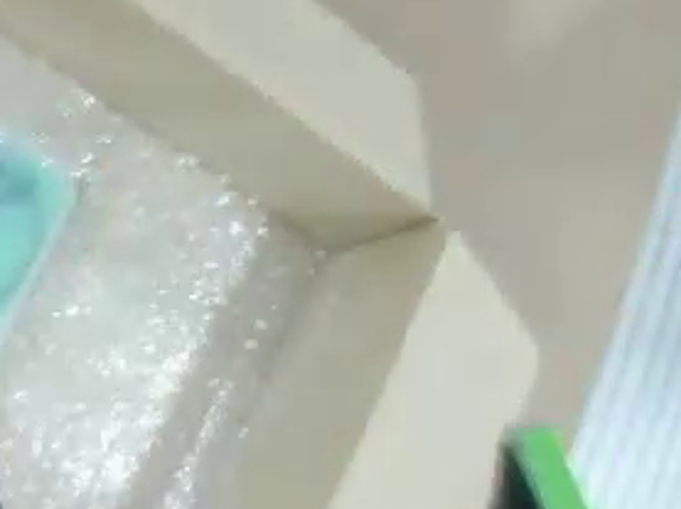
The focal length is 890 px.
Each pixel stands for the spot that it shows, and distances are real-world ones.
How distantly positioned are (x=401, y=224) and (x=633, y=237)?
0.754 ft

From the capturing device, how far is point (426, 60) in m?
0.51

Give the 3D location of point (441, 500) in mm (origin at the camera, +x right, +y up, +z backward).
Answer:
(46, -107, -379)

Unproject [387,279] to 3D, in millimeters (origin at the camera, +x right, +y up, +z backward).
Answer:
(22, -11, -409)

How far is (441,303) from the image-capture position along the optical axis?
0.38 meters

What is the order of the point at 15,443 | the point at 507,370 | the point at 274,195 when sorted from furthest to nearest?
1. the point at 274,195
2. the point at 507,370
3. the point at 15,443

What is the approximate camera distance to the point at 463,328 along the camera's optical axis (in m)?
0.39

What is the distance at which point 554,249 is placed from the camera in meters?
0.54

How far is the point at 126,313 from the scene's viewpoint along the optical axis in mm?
410

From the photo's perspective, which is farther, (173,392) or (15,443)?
(173,392)

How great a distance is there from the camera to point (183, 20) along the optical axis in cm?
37.2

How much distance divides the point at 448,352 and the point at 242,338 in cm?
11.0

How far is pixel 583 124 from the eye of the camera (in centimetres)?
57.2

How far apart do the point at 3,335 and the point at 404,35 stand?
10.69 inches

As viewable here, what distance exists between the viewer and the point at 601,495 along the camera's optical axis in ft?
2.40

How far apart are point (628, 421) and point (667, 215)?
19.8 centimetres

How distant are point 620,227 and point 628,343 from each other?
22.1cm

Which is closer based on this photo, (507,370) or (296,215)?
(507,370)

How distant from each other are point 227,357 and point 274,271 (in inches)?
1.99

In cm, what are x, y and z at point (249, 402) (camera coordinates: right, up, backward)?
(-4.4, -7.3, -43.5)

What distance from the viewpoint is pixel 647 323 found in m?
0.78

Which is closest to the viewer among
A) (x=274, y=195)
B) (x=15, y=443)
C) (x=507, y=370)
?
(x=15, y=443)
